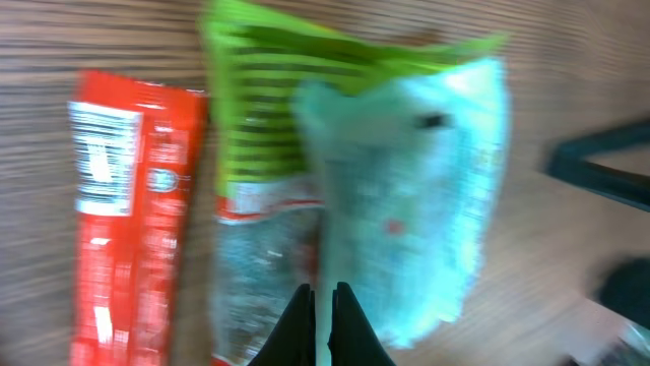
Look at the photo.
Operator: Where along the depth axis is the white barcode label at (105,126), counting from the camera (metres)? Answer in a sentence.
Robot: The camera is separated from the white barcode label at (105,126) by 0.099 metres.
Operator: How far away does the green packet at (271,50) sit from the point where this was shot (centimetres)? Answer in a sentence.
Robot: Looking through the camera, the green packet at (271,50) is about 10.0 centimetres away.
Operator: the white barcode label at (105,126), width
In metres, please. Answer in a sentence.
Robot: To fit around the white barcode label at (105,126), the fingers should spread 0.018 metres.
